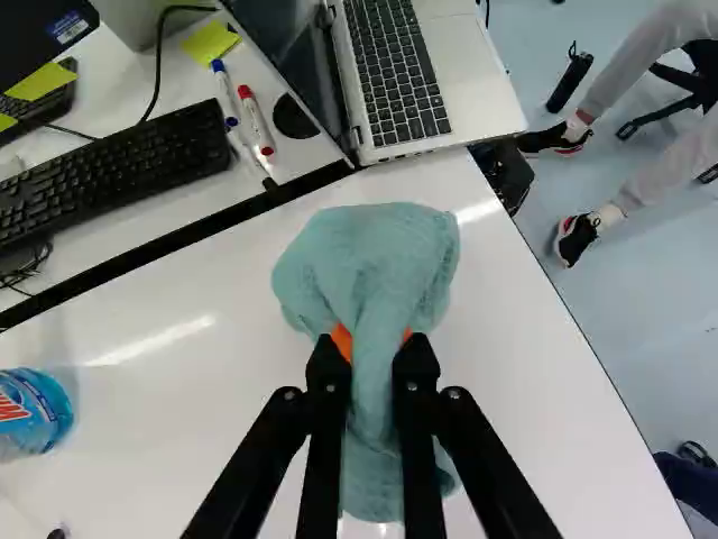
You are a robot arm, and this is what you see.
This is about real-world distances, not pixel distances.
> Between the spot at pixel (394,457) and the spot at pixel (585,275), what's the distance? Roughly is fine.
It's about 1.30 metres.
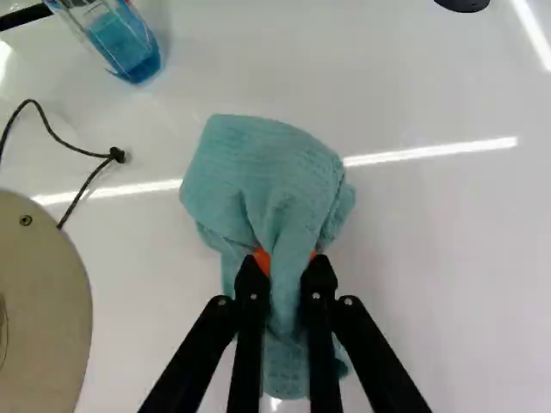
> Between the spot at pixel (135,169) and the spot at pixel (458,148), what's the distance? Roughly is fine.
It's about 0.36 metres.
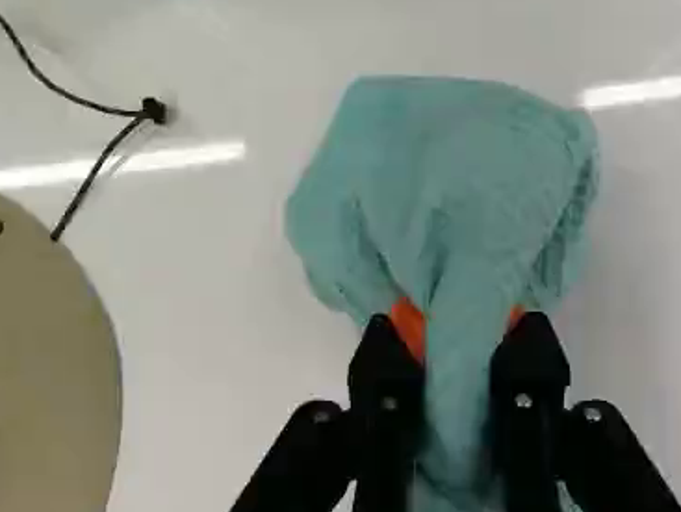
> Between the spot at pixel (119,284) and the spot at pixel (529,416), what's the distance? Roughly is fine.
It's about 0.28 metres.
